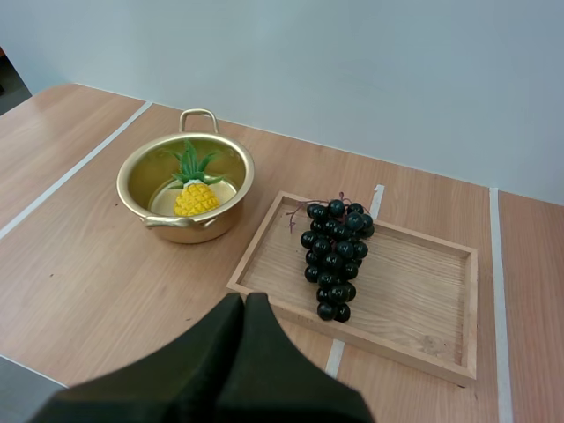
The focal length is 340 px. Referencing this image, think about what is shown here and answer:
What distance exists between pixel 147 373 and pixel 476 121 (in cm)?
51.0

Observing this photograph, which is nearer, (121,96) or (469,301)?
(469,301)

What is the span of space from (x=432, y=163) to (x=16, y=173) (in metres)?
0.64

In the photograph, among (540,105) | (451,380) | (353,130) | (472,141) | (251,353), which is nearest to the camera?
(251,353)

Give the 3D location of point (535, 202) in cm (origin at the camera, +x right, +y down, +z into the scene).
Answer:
(37.1, -1.9, 50.3)

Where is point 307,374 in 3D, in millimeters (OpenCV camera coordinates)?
(4, 30, 63)

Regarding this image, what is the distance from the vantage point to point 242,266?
1.286 feet

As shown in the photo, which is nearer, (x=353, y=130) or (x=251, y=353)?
(x=251, y=353)

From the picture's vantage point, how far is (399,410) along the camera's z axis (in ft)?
1.05

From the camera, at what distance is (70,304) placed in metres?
0.38

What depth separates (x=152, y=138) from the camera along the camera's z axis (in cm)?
58.0

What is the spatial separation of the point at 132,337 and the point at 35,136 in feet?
1.42

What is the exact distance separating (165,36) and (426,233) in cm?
49.4

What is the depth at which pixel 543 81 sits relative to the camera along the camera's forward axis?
39.6 cm

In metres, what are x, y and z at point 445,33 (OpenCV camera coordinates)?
(0.185, -0.211, 0.393)

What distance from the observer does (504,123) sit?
17.57 inches

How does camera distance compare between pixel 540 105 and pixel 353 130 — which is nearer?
pixel 540 105

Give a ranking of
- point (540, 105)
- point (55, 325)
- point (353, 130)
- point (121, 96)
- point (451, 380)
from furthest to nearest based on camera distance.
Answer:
point (121, 96)
point (353, 130)
point (540, 105)
point (55, 325)
point (451, 380)

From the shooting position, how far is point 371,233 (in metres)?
0.42

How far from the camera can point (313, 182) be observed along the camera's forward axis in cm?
51.9

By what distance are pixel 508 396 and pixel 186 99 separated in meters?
0.62

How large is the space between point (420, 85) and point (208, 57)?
0.32 meters

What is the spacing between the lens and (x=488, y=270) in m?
0.42
